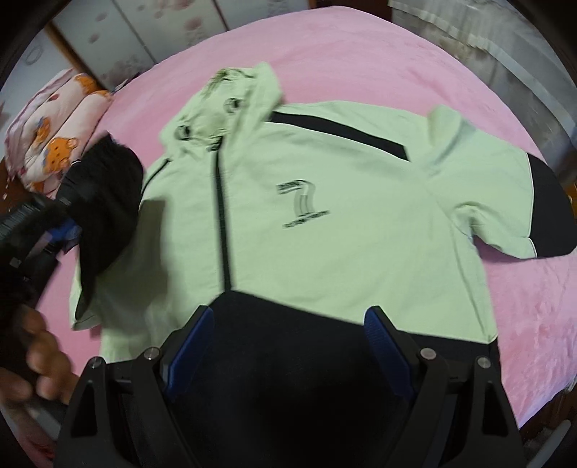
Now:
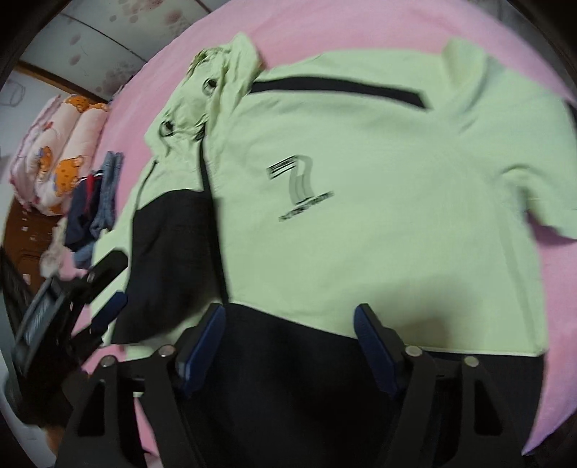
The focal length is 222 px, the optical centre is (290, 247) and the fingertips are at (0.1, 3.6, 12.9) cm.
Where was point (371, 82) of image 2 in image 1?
[368, 133]
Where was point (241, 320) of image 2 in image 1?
[241, 306]
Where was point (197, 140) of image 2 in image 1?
[212, 150]
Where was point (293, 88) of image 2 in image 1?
[305, 126]
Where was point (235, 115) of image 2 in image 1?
[254, 136]
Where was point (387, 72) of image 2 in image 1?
[381, 127]
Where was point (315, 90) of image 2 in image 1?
[323, 132]
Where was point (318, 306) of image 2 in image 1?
[313, 294]
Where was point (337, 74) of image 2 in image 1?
[343, 121]
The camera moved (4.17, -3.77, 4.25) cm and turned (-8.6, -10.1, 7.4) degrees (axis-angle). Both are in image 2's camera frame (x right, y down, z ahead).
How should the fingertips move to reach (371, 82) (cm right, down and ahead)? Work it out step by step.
Same point in image 1: (368, 133)
Lens distortion: too large to triangulate
Depth by eye: about 17.1 cm
Right of the camera: about 8.4 cm
Down from the camera: about -17.2 cm
From the fingertips = (right, down, depth) - fingertips = (8.4, -17.2, 17.1) - (0.1, 3.6, 12.9) = (8.3, -20.8, 4.2) cm
Between the fingers? no
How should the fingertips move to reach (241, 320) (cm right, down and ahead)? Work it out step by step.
Same point in image 1: (241, 306)
Lens distortion: small
Corrected for the turn = (241, 306) rotated by (8.6, 10.1, -7.4) degrees = (287, 274)
Disparity in x = 287 - 241 = 46 px
Pixels from centre = 287 - 290 = -3 px
Depth = (focal length * move right - pixels from centre * move ahead) / disparity = (222 * 4.17 - (-3) * 4.25) / 46 = (925.74 - (-12.75)) / 46 = 938.49 / 46 = 20.4 cm
Right of the camera: about -4.8 cm
Down from the camera: about 7.1 cm
From the fingertips = (right, down, depth) - fingertips = (-4.8, 7.1, 20.4) - (0.1, 3.6, 12.9) = (-4.9, 3.5, 7.5) cm
Between the fingers? no
